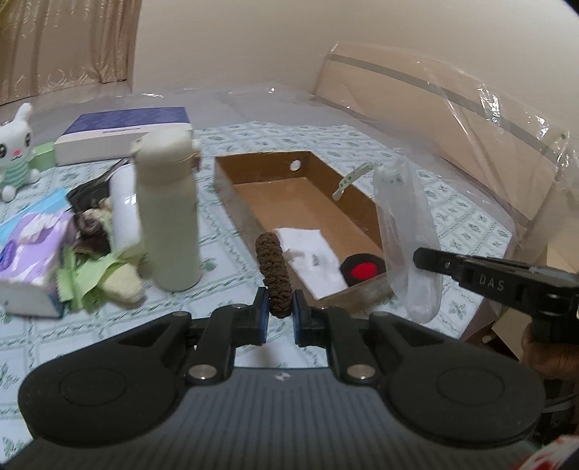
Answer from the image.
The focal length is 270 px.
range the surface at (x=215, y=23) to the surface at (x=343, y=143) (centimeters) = 101.2
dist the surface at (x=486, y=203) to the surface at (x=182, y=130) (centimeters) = 106.4
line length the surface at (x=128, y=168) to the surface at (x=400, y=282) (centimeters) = 34.7
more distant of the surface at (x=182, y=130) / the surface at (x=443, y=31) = surface at (x=443, y=31)
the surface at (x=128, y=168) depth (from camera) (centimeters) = 30.7
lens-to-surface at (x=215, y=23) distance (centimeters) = 110.7
